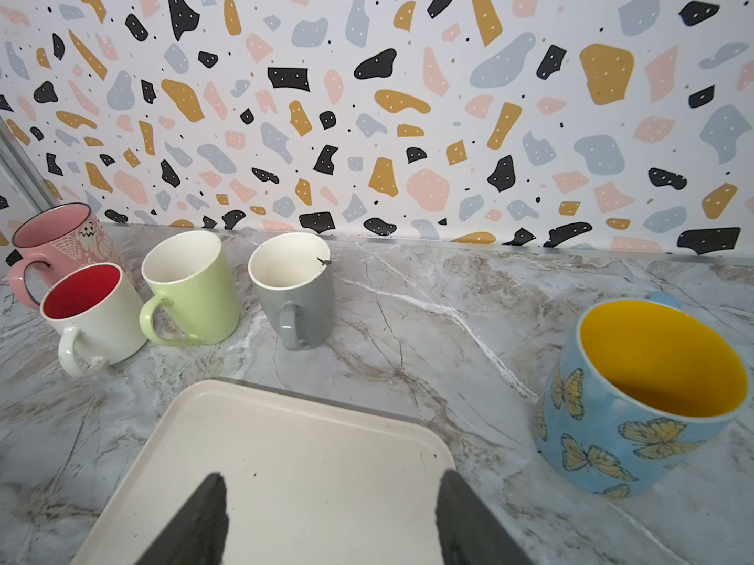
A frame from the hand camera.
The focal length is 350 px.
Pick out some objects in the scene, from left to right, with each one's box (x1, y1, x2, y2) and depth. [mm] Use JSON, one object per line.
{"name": "pink mug", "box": [9, 202, 129, 311], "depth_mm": 394}
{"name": "light green mug", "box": [140, 230, 240, 346], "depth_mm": 404}
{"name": "gray and white mug", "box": [248, 232, 334, 350], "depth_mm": 383}
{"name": "blue butterfly mug", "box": [533, 294, 749, 498], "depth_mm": 266}

